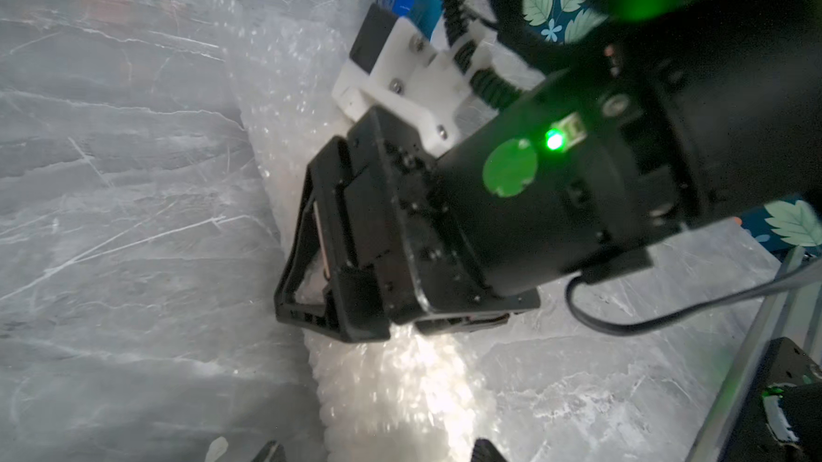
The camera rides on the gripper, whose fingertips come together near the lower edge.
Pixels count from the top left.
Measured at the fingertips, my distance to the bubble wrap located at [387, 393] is 3.3 cm.
